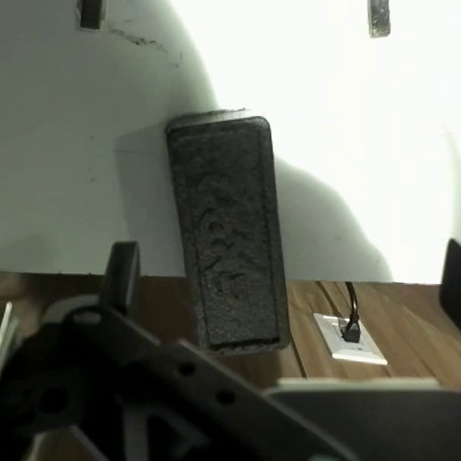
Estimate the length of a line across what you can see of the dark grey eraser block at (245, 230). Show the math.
Actual size ≈ 4.8 cm
Edge pixels: (182, 238), (279, 226)
Size in the image = √((279 − 182)² + (238 − 226)²) = 98 px
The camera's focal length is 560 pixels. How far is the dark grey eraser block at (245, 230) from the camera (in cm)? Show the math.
Depth = focal length × actual size / size in the image = 560 × 4.8 / 98 = 27.4 cm
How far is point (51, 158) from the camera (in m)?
0.299
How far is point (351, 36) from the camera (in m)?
0.275
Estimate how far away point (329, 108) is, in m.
0.285
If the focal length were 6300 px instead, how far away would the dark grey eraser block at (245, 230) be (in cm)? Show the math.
Depth = focal length × actual size / size in the image = 6300 × 4.8 / 98 = 308.6 cm
